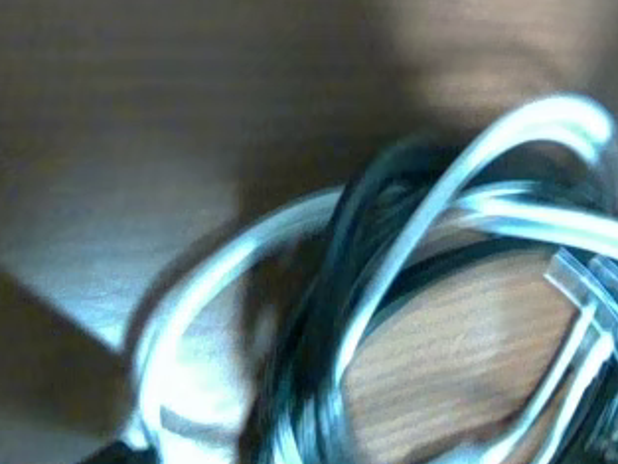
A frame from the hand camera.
Question: Tell which is farther away: the spot at pixel (113, 40) or the spot at pixel (395, 330). Reply in plain English.
Answer: Between the spot at pixel (113, 40) and the spot at pixel (395, 330), the more distant from the lens is the spot at pixel (395, 330).

Question: Looking at this photo, would you say the spot at pixel (48, 113) is nearer to the camera than the spot at pixel (269, 287)?
Answer: yes

Question: What's the camera depth reading for the spot at pixel (168, 172)? Reply in plain English.
Answer: The image puts the spot at pixel (168, 172) at a depth of 99 millimetres.

